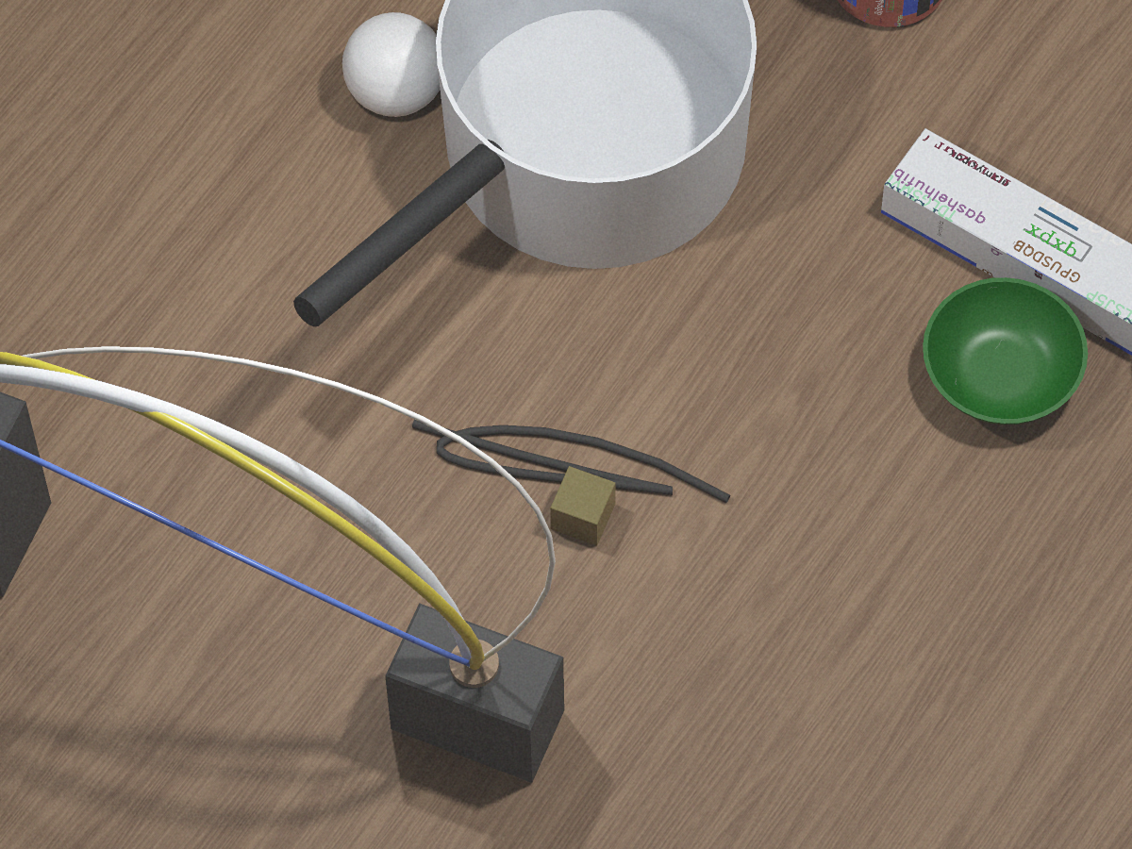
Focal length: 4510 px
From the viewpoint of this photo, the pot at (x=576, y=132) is 10 ft away.
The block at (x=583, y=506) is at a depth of 9 ft.
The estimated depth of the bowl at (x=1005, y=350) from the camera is 9 ft.
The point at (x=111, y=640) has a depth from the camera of 9 ft.
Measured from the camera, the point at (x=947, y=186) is 9 ft away.
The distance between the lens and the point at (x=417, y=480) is 9 ft.
